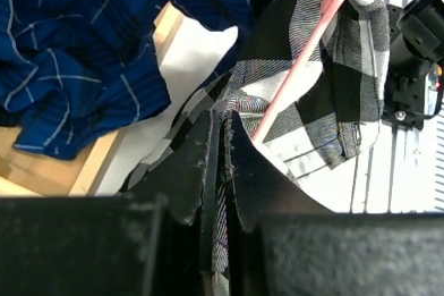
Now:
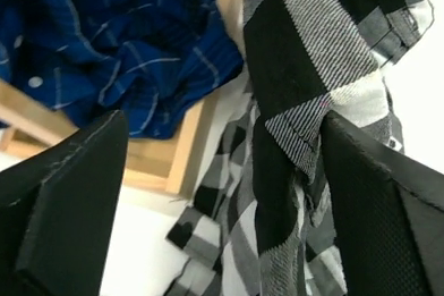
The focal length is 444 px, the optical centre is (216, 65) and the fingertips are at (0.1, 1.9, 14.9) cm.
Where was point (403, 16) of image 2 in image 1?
[353, 129]
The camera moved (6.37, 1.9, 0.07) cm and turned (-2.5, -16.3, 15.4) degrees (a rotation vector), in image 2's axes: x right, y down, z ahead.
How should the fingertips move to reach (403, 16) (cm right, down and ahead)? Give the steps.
Match in image 1: (353, 129)
Lens distortion: small
Corrected for the turn = (353, 129) rotated by (2.5, 16.3, -15.4) degrees = (519, 55)
Shift in x = 519 − 403 = 116 px
Pixels from centre = 519 − 216 = 303 px
Depth = (focal length × move right − pixels from centre × move ahead) ÷ shift = (444 × 6.37 − 303 × 0.07) ÷ 116 = (2828.28 − 21.21) ÷ 116 = 2807.07 ÷ 116 = 24.2 cm
Right of the camera = (x − centre x) × depth ÷ focal length = (403 − 216) × 24.2 ÷ 444 = 10.2 cm
Down from the camera = (y − centre y) × depth ÷ focal length = (16 − 65) × 24.2 ÷ 444 = -2.7 cm
Offset = (right, down, depth) − fingertips = (10.2, -2.7, 24.2) − (0.1, 1.9, 14.9) = (10.1, -4.6, 9.3) cm
Between the fingers? no
